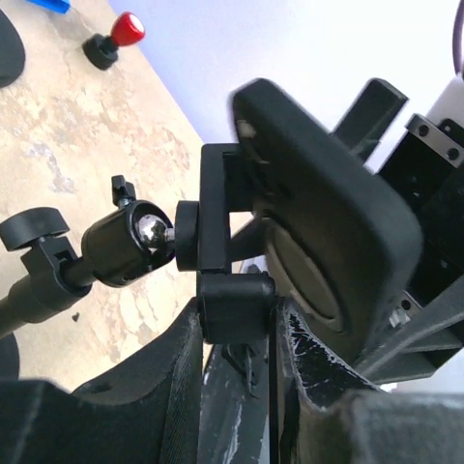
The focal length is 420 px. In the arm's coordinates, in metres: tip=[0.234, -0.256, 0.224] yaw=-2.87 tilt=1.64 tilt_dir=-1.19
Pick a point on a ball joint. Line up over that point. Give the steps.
Ball joint: pixel (142, 232)
Spot straight below the gripper: (246, 306)
Gap right in the picture ≈ -0.030 m
Gap up in the picture ≈ 0.033 m
Picture right, in the arm's axes = (cos(yaw), sin(yaw)) = (cos(-2.87), sin(-2.87)) = (-0.963, -0.268)
Picture up, in the arm's axes = (-sin(yaw), cos(yaw)) = (0.268, -0.963)
Move = gap right × picture right + gap up × picture up = -0.030 × (-0.963, -0.268) + 0.033 × (0.268, -0.963) = (0.038, -0.024) m
New position = tip + move = (0.234, -0.256) + (0.038, -0.024) = (0.272, -0.280) m
Length of the move = √(0.038² + (-0.024)²) = 0.045 m
Lined up to begin with (within 0.02 m)? 0.045 ≥ 0.02, so no
